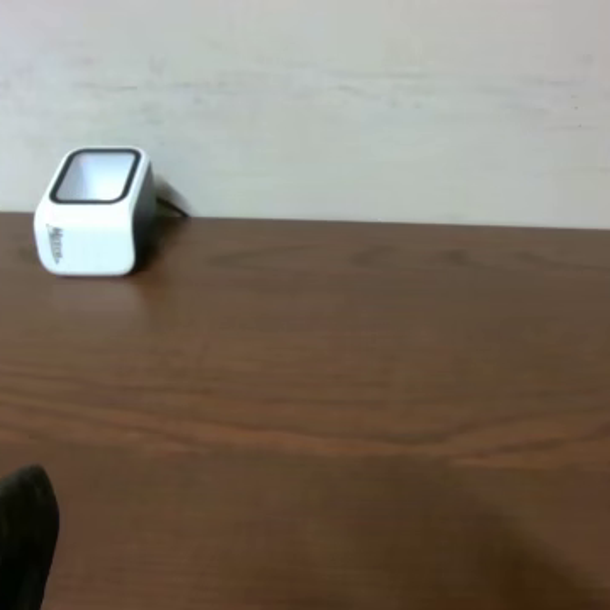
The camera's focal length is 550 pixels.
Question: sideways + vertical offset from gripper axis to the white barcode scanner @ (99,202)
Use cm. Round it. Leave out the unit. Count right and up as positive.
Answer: -20, -5

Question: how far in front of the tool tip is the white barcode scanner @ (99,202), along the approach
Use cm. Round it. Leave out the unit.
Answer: 40

